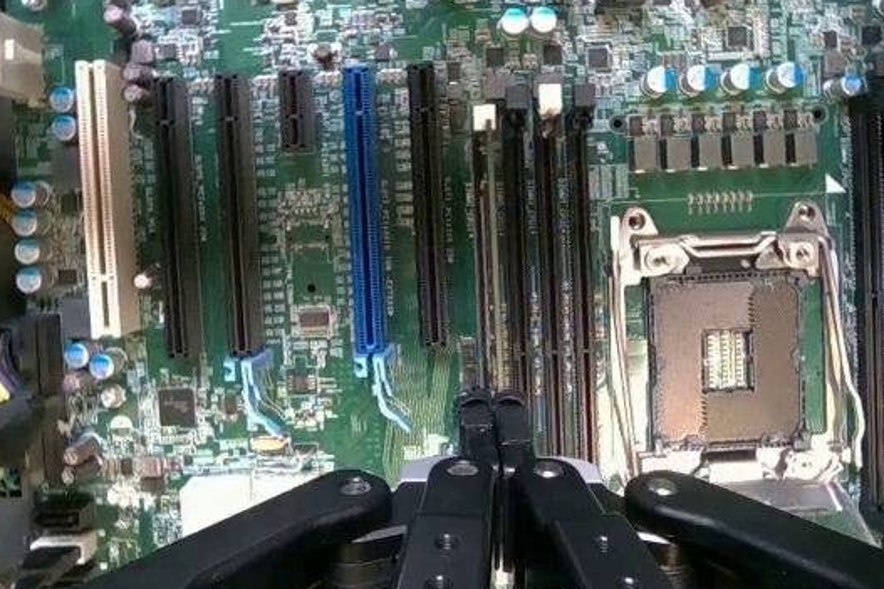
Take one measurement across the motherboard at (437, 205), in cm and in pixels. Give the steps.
Actual size: about 27.2 cm
Edge pixels: (15, 221), (862, 189)
Size in the image = sqrt((862 - 15)^2 + (221 - 189)^2) = 848 px
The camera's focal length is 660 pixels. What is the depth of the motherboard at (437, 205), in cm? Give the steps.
Depth = focal length * actual size / size in the image = 660 * 27.2 / 848 = 21.2 cm
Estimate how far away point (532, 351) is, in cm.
21.3
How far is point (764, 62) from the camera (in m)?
0.21
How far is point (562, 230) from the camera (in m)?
0.21
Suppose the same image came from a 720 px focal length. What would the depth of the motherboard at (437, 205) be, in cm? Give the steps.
Depth = focal length * actual size / size in the image = 720 * 27.2 / 848 = 23.1 cm
